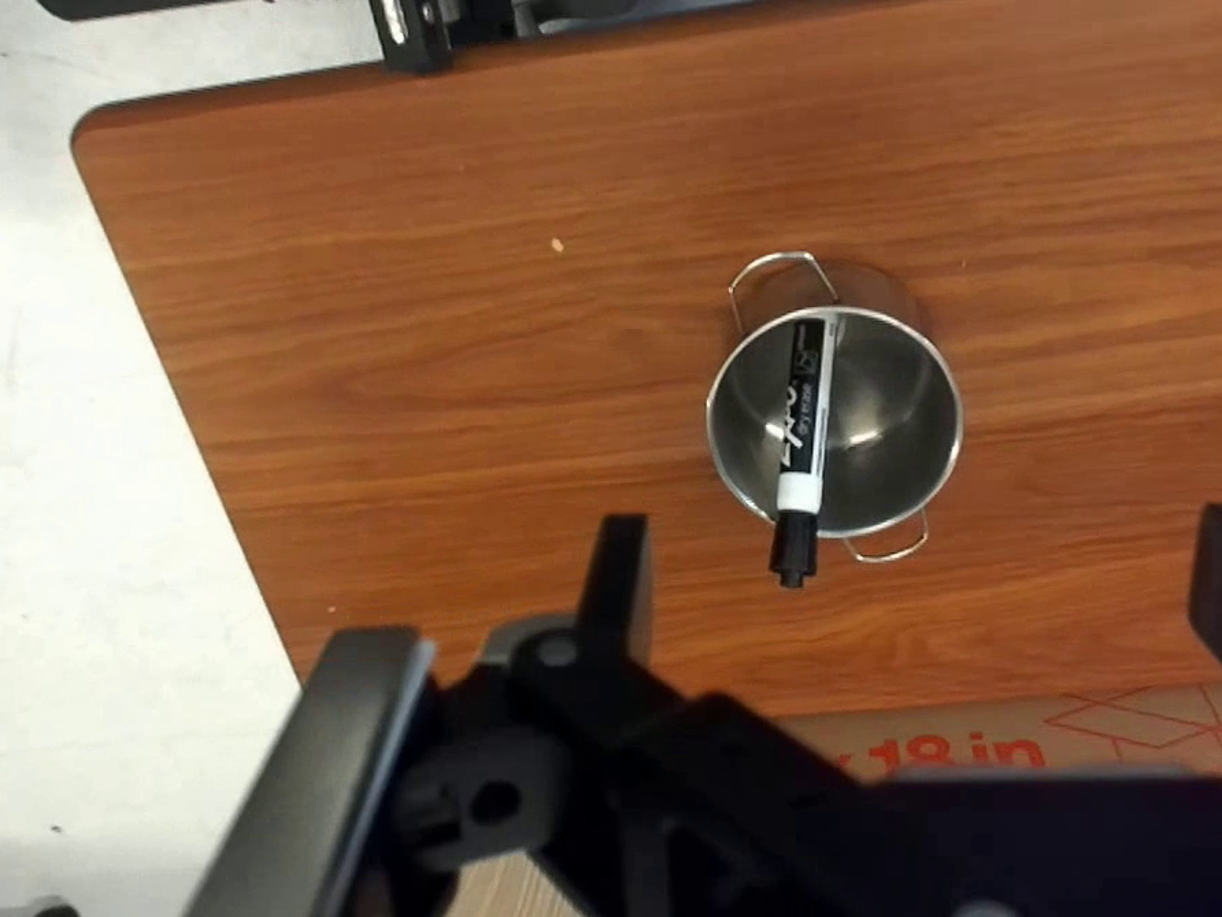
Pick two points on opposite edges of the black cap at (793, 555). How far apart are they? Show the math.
Actual size ~ 2.8 cm
Edge pixels: (791, 587), (796, 512)
Apparent size = sqrt((796 - 791)**2 + (587 - 512)**2) = 75 px
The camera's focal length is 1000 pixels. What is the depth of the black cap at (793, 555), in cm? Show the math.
Distance from the camera = focal length * actual size / apparent size = 1000 * 2.8 / 75 = 37.3 cm
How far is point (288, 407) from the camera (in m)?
0.459
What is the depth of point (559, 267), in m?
0.423
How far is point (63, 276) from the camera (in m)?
1.390
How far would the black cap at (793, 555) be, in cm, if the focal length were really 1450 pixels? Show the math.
Distance from the camera = focal length * actual size / apparent size = 1450 * 2.8 / 75 = 54.1 cm
